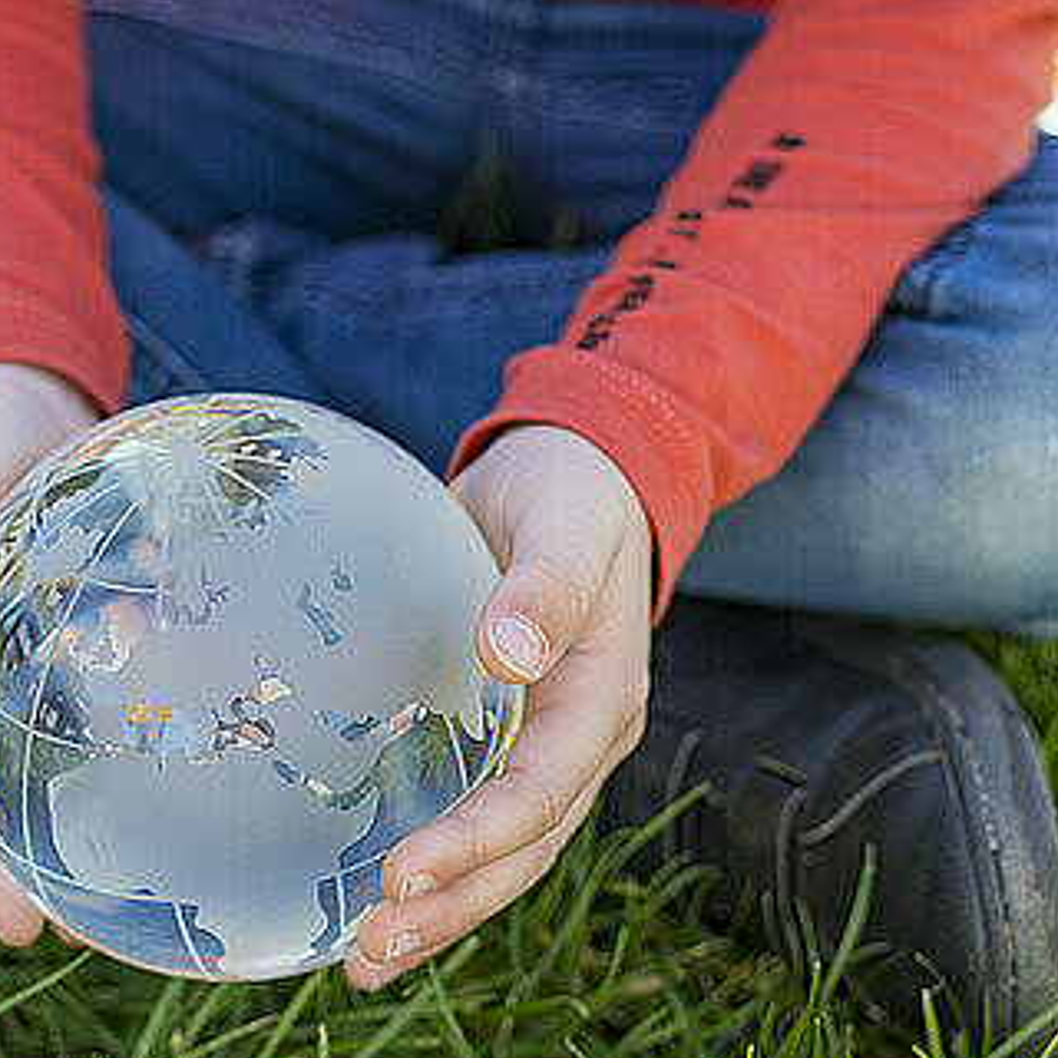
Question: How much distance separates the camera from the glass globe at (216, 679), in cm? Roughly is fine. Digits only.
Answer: 73

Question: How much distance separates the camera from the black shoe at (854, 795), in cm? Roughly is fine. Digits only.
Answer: 92

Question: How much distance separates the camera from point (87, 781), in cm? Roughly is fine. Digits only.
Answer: 74

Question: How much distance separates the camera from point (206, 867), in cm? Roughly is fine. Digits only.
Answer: 74

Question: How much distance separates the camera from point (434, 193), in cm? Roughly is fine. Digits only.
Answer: 109

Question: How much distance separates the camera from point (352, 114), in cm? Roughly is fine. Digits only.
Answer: 106

